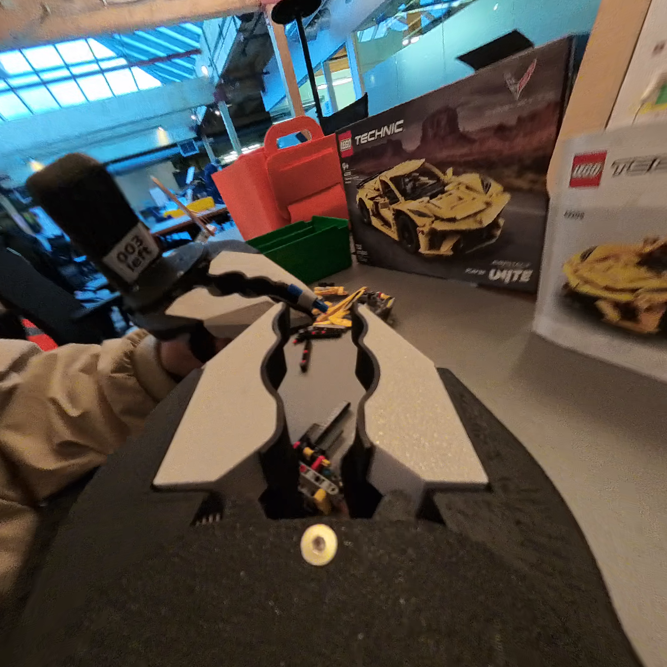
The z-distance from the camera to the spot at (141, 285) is 22.5 cm.
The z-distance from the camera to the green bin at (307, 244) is 62.1 cm.
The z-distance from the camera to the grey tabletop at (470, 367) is 32.8 cm.
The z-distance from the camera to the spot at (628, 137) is 22.4 cm.
